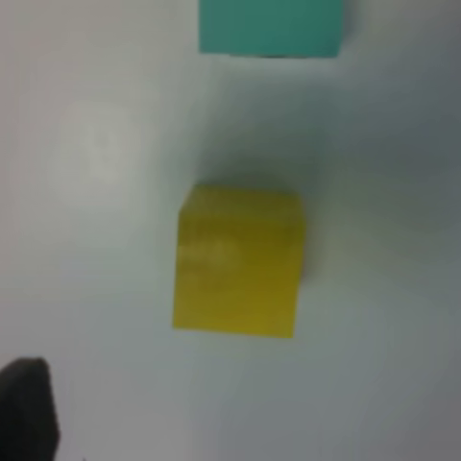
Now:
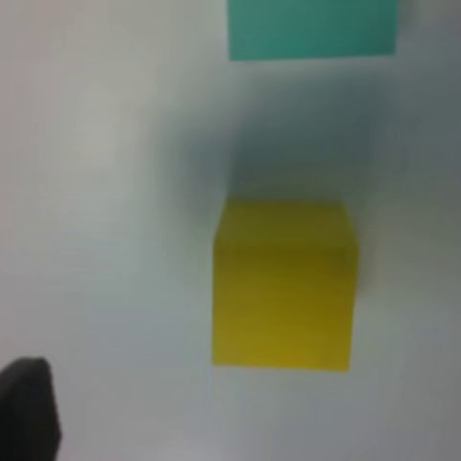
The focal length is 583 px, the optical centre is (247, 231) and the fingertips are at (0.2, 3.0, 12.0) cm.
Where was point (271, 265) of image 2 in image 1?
[228, 238]
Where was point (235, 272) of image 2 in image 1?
[197, 242]
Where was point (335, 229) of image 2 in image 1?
[286, 212]
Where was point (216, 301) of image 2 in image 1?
[179, 267]
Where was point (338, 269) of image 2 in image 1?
[286, 245]
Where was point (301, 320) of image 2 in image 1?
[252, 289]
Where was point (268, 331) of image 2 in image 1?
[223, 298]
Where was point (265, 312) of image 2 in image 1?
[221, 280]
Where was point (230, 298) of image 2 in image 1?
[191, 266]
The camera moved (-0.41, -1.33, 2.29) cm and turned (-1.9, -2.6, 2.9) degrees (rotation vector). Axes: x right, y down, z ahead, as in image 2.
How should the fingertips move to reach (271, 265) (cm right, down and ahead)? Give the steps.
Same point in image 1: (228, 238)
Lens distortion: small
With the camera's turn undone = (228, 238) rotated by (1.9, 2.6, -2.9) degrees = (254, 219)
Shift in y = 219 - 265 = -46 px
Pixels from centre = 219 - 231 = -12 px
Depth = (focal length · move down - pixels from centre · move ahead) / shift = (583 · (-1.33) - (-12) · 2.29) / (-46) = (-775.39 - (-27.48)) / (-46) = -747.91 / (-46) = 16.3 cm
Right of the camera = (x - centre x) · depth / focal length = (271 - 247) · 16.3 / 583 = 0.7 cm
Down from the camera = (y - centre y) · depth / focal length = (265 - 231) · 16.3 / 583 = 1.0 cm
From the fingertips = (right, down, depth) - fingertips = (0.7, 1.0, 16.3) - (0.2, 3.0, 12.0) = (0.5, -2.0, 4.3) cm
Is that point where the fingertips would close? no
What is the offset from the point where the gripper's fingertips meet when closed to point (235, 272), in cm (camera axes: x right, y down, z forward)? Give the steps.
Same point in image 1: (197, 242)
Lens distortion: small
With the camera's turn undone = (197, 242) rotated by (1.9, 2.6, -2.9) degrees = (224, 225)
Shift in y = 225 - 272 = -47 px
Pixels from centre = 225 - 231 = -6 px
Depth = (focal length · move down - pixels from centre · move ahead) / shift = (583 · (-1.33) - (-6) · 2.29) / (-47) = (-775.39 - (-13.74)) / (-47) = -761.65 / (-47) = 16.2 cm
Right of the camera = (x - centre x) · depth / focal length = (235 - 247) · 16.2 / 583 = -0.3 cm
Down from the camera = (y - centre y) · depth / focal length = (272 - 231) · 16.2 / 583 = 1.1 cm
From the fingertips = (right, down, depth) - fingertips = (-0.3, 1.1, 16.2) - (0.2, 3.0, 12.0) = (-0.5, -1.9, 4.2) cm
Is that point where the fingertips would close? no
